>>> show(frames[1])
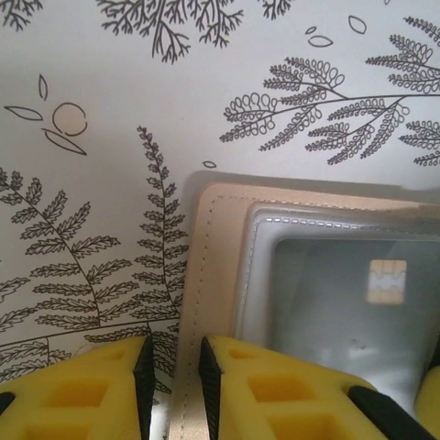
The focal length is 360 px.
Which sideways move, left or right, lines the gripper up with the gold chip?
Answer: right
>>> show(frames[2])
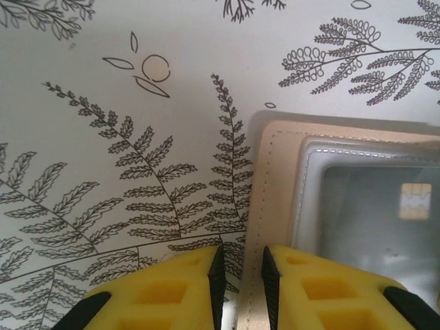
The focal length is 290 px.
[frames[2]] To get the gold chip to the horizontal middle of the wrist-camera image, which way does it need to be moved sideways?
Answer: left
